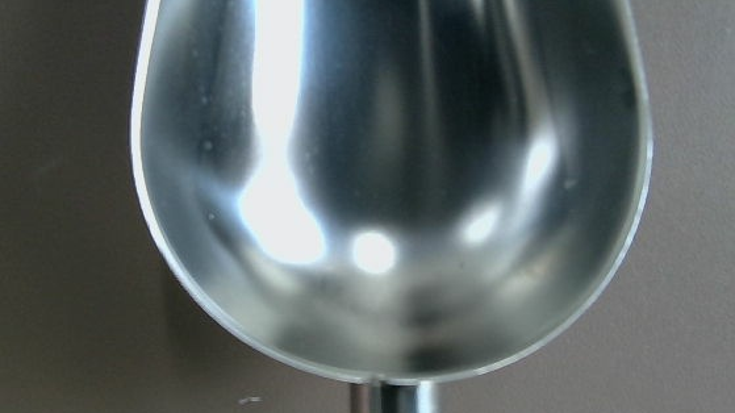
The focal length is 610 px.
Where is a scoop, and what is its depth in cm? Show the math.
Pixel: (393, 150)
Edges: (174, 272), (613, 272)
Size in pixels = 613 - 174 = 439 px
Physical size ≈ 8.5 cm
Distance = focal length * physical size / size in pixels = 610 * 8.5 / 439 = 11.8 cm
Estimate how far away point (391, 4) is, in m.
0.128
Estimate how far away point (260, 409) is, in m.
0.161
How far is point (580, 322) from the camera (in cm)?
16.0
